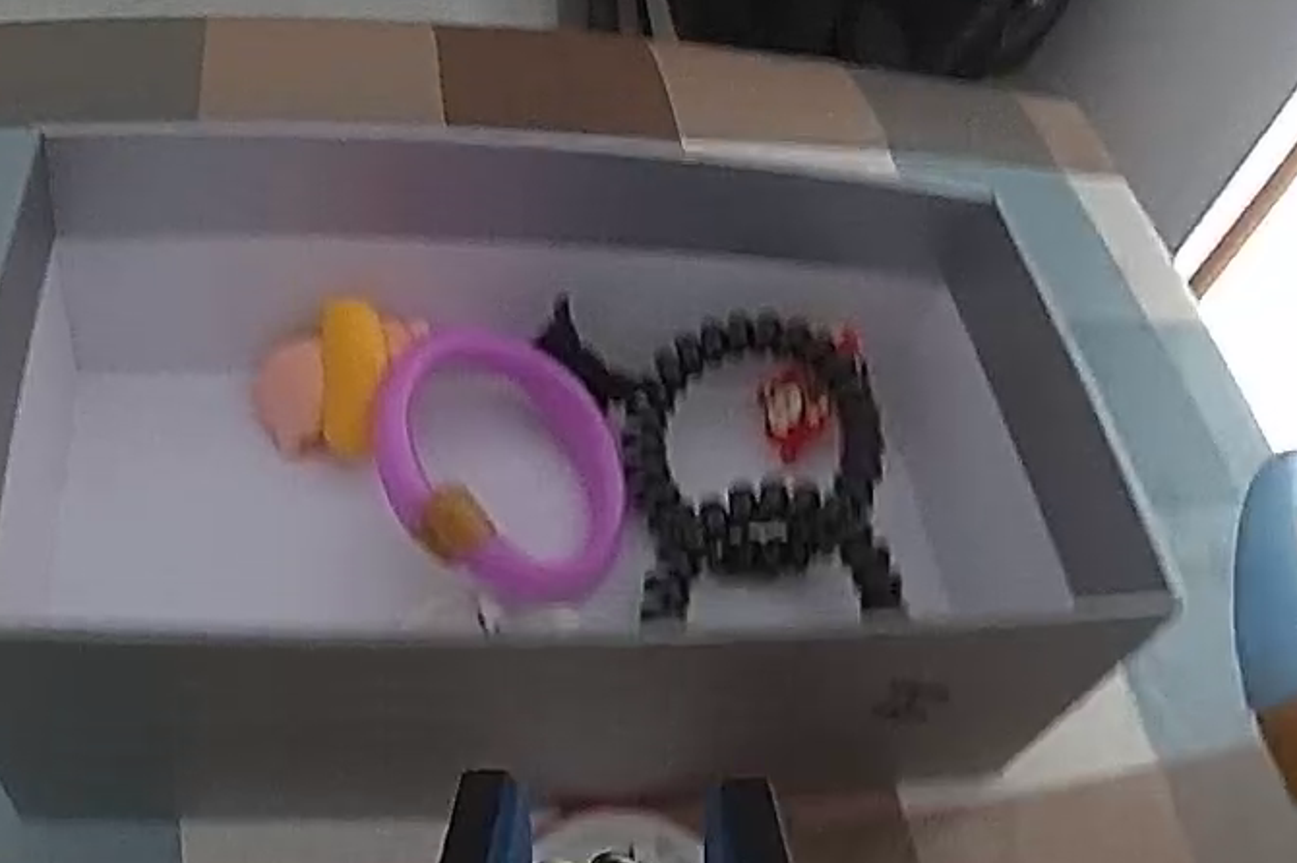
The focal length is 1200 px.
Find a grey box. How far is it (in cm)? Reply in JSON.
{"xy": [335, 668], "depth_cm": 14.4}
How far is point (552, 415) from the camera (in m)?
0.233
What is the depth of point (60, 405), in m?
0.205
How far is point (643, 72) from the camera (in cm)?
32.2
